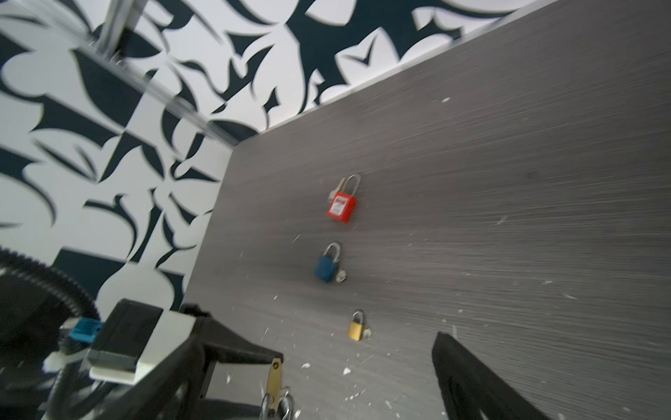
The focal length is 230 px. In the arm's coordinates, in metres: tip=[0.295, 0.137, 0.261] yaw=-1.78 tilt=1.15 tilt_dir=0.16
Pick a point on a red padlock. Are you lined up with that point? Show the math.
Red padlock: at (343, 203)
Going straight down, the gripper lands at: (458, 356)
Gap right in the image ≈ -0.118 m
Gap up in the image ≈ 0.225 m
Image right, in the arm's axes = (cos(yaw), sin(yaw)) = (cos(-1.78), sin(-1.78)) = (-0.208, -0.978)
Image up, in the arm's axes = (-sin(yaw), cos(yaw)) = (0.978, -0.208)
Move = gap right × image right + gap up × image up = -0.118 × (-0.208, -0.978) + 0.225 × (0.978, -0.208) = (0.245, 0.069) m
New position = tip + move = (0.295, 0.137) + (0.245, 0.069) = (0.540, 0.206) m
Length of the move = √(0.245² + 0.069²) = 0.255 m
Lined up (within 0.02 m)? 0.255 ≥ 0.02, so no
